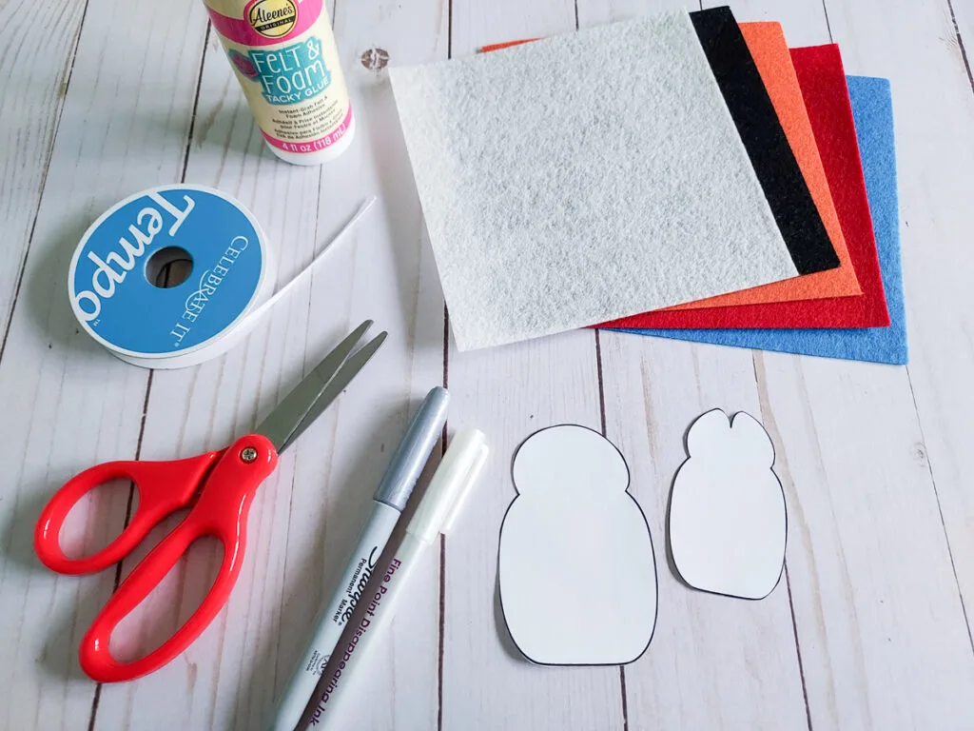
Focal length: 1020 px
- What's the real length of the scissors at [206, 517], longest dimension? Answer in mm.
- Approximately 146mm
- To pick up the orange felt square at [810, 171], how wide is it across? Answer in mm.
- Approximately 140mm
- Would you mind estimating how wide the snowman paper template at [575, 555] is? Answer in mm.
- Approximately 52mm
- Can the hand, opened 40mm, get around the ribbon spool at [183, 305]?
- No
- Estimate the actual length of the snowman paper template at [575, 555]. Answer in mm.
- Approximately 80mm
